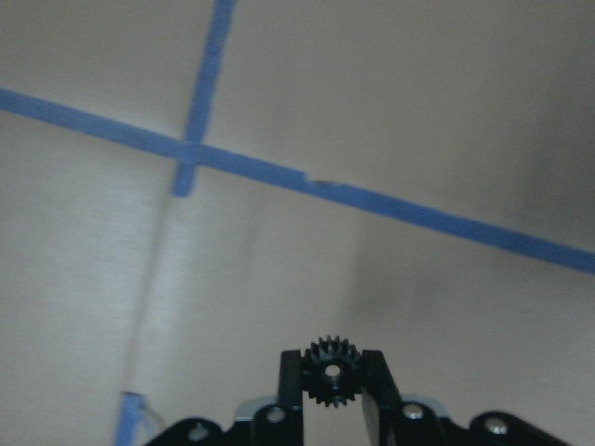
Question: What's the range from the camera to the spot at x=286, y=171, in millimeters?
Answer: Roughly 207 mm

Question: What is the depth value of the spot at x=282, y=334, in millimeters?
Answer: Roughly 215 mm

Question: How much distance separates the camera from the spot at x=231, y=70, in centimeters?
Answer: Roughly 20.3 cm

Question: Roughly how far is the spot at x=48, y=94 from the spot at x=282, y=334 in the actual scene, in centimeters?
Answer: Roughly 16.1 cm

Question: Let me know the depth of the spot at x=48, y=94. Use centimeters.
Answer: Roughly 20.5 cm

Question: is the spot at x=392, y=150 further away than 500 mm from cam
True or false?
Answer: False

